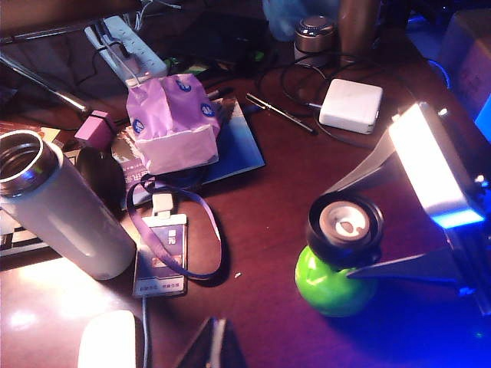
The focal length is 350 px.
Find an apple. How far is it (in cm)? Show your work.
Location: (334, 287)
Opposite edges: (295, 269), (364, 306)
Size in the image = sqrt((364 - 295)^2 + (306 - 269)^2) = 78 px
True size ≈ 7.4 cm
Depth = focal length * true size / size in the image = 350 * 7.4 / 78 = 33.2 cm
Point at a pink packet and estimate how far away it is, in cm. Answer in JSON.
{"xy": [173, 123], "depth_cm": 43.4}
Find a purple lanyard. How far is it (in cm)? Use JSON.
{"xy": [162, 254], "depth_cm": 42.5}
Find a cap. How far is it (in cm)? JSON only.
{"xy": [345, 225], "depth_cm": 29.8}
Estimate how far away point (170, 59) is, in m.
0.630
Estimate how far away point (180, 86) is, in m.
0.493
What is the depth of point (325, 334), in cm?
36.7
